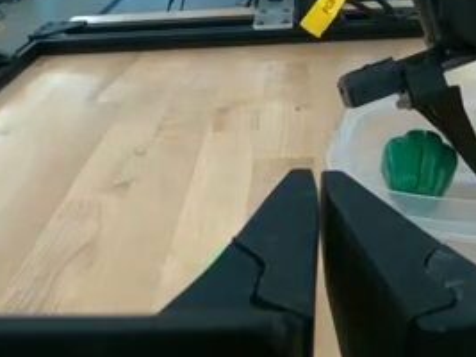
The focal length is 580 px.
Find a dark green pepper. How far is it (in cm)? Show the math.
Pixel: (419, 159)
Opposite edges: (384, 158), (455, 167)
Apparent span = √((455 − 384)² + (167 − 158)²) = 72 px
Real span ≈ 4.5 cm
Distance = focal length × real span ÷ apparent span = 580 × 4.5 ÷ 72 = 36.2 cm
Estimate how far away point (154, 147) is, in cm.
49.9
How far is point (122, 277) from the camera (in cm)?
35.0
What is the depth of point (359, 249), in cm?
7.7
